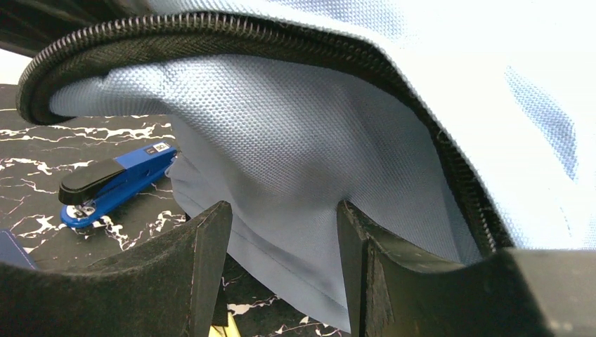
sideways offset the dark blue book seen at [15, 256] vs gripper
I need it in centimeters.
left: 26.4

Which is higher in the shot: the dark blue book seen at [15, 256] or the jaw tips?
the jaw tips

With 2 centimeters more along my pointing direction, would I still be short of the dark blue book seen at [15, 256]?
yes

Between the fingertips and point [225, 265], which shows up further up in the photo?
the fingertips

